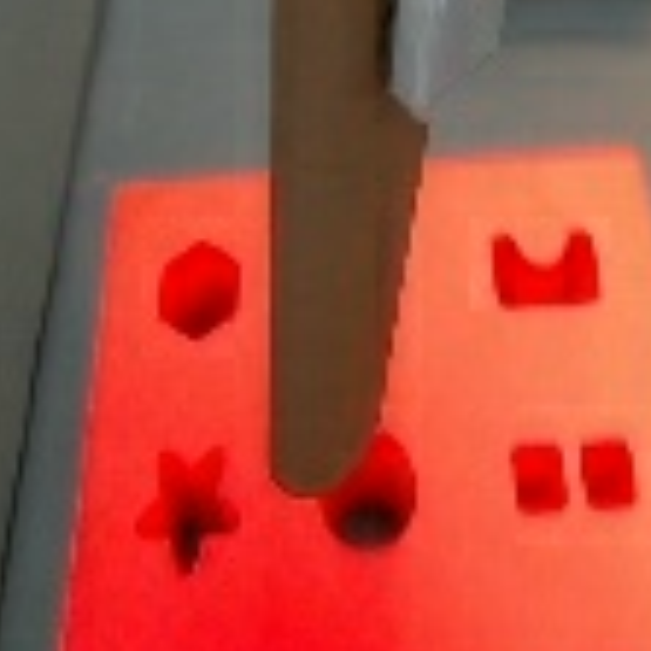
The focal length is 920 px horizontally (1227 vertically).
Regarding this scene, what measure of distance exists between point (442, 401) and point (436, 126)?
0.15 m

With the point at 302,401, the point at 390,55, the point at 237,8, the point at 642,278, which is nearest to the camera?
the point at 390,55

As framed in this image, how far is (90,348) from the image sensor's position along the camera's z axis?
43.3 cm

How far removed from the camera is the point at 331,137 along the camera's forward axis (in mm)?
148

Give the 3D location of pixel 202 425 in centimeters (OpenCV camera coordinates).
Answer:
(-4.7, 2.8, 35.9)

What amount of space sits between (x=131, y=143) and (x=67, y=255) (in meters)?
0.06

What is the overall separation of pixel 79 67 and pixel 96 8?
0.04 metres

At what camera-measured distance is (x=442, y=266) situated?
1.243 feet

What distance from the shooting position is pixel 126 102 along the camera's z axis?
492 millimetres

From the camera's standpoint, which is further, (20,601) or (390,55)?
(20,601)

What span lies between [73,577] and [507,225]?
0.20 metres

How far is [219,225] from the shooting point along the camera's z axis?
1.293ft

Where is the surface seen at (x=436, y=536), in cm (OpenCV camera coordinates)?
(3.9, 5.5, 33.6)

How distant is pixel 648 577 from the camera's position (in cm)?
32.5

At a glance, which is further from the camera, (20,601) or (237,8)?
(237,8)

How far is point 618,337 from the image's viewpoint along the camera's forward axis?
362mm

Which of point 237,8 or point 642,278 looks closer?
point 642,278

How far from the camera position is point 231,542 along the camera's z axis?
1.116 ft

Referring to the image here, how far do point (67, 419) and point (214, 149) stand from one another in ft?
0.42

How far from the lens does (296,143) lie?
0.501ft

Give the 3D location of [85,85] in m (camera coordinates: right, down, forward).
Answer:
(-0.133, -0.100, 0.496)

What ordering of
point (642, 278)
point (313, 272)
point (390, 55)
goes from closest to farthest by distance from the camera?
point (390, 55), point (313, 272), point (642, 278)

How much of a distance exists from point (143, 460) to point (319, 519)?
70 millimetres
